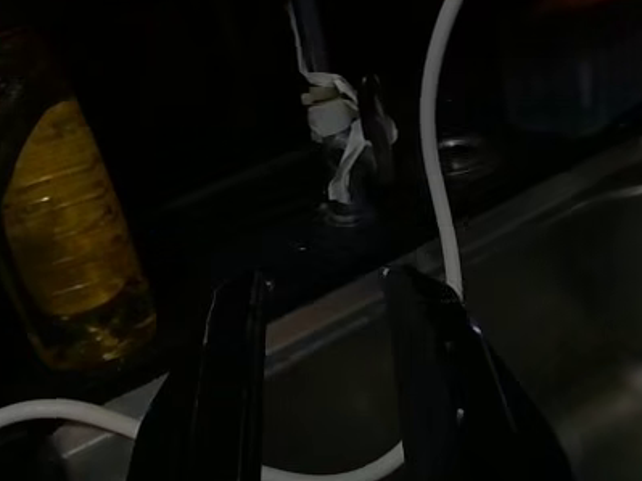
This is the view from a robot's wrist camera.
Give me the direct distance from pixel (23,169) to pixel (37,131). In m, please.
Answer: 0.025 m
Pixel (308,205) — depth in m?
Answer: 0.530 m
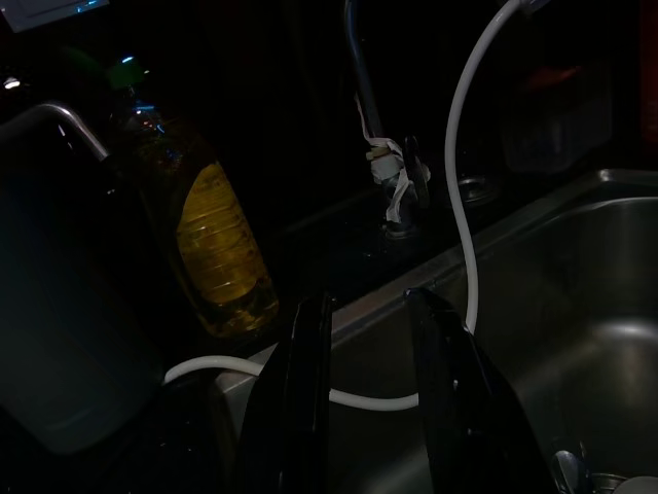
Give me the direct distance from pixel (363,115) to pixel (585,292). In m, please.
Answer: 0.350 m
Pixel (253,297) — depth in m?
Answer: 0.427 m
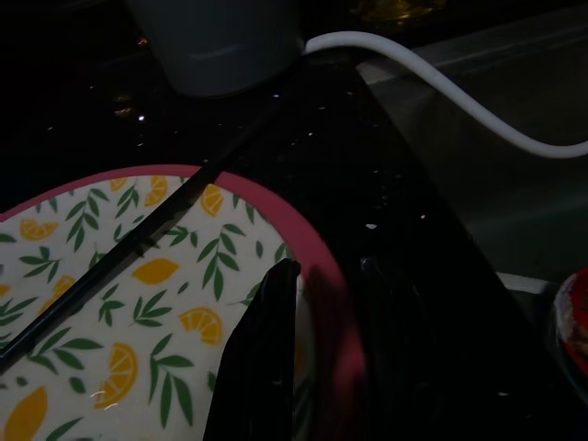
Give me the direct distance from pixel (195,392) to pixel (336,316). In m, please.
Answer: 0.057 m
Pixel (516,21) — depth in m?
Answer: 0.299 m
